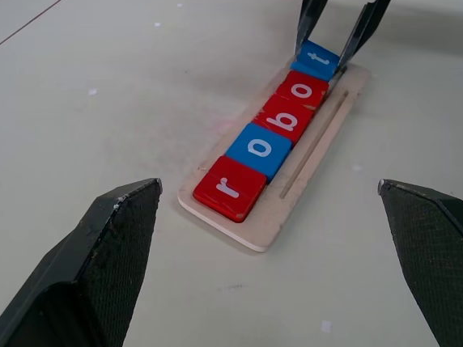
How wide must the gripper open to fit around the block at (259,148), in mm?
About 32 mm.

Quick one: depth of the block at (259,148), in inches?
About 7.6 in.

